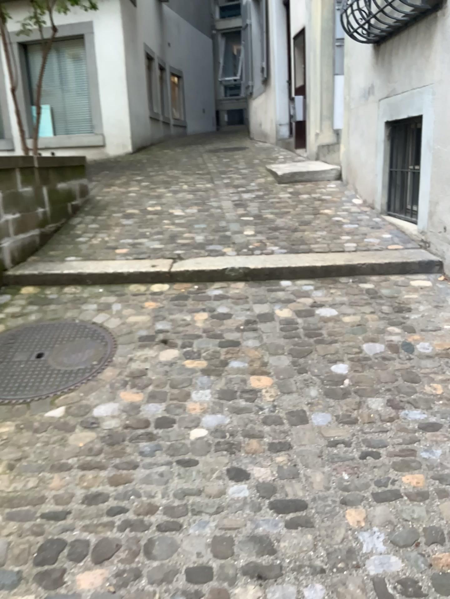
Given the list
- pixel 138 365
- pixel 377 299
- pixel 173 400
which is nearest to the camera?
pixel 173 400

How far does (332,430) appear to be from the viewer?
6.47 ft

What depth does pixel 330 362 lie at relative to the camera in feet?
7.77

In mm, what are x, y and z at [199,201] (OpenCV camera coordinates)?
(-235, -871, 4762)

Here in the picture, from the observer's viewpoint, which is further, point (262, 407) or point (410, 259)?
point (410, 259)

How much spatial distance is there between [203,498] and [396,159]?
3.06 meters

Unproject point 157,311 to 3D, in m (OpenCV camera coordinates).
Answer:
(-0.38, 0.10, 2.85)

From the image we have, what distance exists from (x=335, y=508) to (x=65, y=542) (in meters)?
0.86

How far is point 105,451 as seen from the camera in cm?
188

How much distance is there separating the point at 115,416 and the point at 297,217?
105 inches

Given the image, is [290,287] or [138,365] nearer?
[138,365]

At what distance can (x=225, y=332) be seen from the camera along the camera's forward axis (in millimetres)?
2633

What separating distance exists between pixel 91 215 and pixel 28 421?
8.84ft

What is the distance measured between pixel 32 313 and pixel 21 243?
0.73 metres

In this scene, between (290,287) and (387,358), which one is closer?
(387,358)

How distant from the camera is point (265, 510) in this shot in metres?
1.66

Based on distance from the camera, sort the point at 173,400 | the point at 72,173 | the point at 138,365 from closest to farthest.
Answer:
1. the point at 173,400
2. the point at 138,365
3. the point at 72,173

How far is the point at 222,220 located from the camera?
4.20 meters

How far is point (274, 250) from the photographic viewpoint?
350cm

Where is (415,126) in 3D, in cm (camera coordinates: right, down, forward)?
(130, -113, 341)

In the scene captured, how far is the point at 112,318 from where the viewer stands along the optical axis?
2.80m

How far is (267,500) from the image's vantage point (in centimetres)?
169

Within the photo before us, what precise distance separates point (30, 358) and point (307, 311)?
1480 mm
